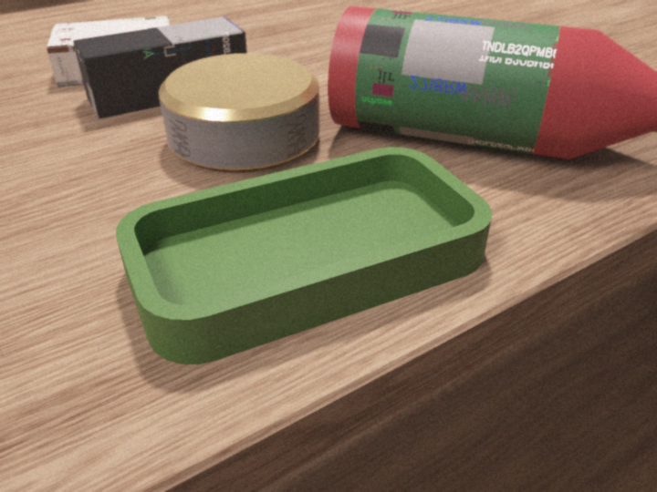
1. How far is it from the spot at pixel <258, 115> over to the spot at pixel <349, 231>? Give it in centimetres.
~7.9 cm.
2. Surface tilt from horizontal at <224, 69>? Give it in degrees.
~0°.
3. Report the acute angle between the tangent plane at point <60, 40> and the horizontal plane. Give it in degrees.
~0°.
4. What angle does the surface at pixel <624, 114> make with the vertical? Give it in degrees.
~6°.
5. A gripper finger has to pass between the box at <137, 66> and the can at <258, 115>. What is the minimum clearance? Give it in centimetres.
~2.1 cm.
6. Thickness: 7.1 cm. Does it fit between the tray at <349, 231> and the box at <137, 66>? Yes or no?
Yes.
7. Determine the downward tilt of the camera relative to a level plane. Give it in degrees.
~37°.
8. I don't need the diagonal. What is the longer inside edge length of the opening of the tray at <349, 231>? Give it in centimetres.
~13.0 cm.
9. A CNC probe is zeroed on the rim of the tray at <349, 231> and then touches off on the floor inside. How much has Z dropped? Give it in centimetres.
~1.5 cm.
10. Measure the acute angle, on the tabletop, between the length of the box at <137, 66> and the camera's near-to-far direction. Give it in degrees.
~62°.
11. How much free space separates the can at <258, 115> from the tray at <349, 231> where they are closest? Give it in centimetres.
~3.6 cm.
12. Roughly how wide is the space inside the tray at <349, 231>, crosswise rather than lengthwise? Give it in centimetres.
~6.3 cm.
